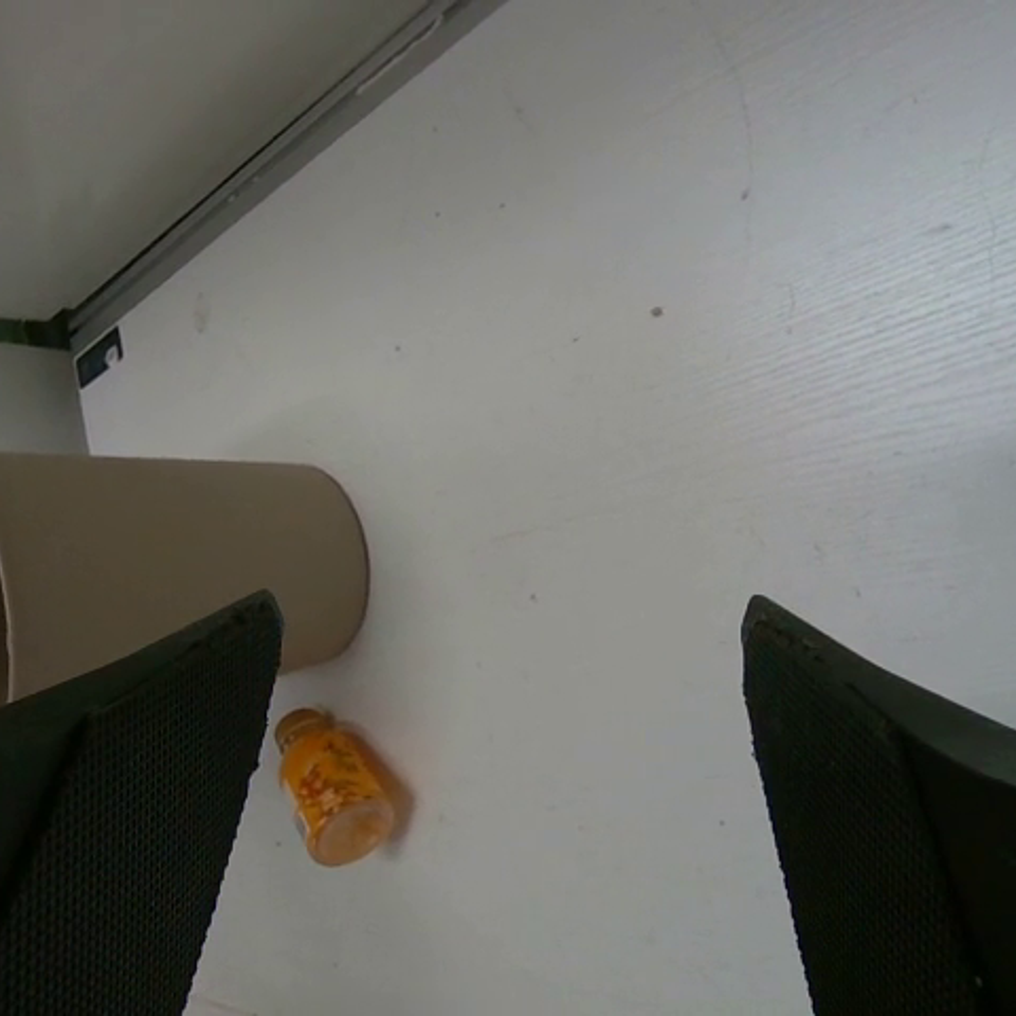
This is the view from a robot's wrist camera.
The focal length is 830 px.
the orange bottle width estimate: 0.06 m
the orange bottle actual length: 0.12 m
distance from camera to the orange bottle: 0.56 m
